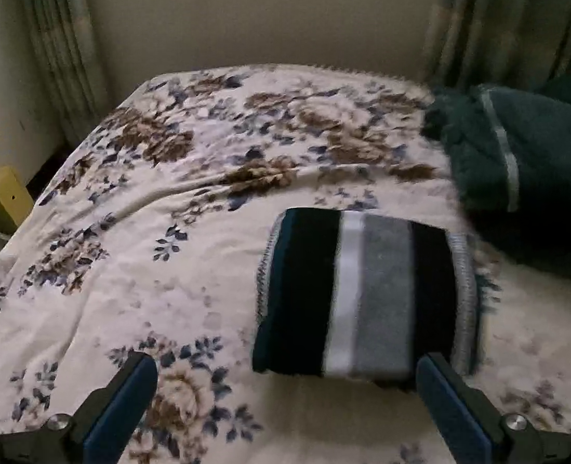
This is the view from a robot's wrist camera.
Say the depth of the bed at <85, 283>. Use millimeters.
Somewhere near 503 mm.
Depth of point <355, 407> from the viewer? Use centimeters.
It's roughly 36.8 cm from the lens.
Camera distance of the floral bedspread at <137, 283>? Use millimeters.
Estimated at 506 mm.
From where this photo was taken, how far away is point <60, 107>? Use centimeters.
Point <60, 107> sits about 134.8 cm away.
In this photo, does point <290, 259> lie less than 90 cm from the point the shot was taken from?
Yes.
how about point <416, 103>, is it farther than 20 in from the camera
Yes.
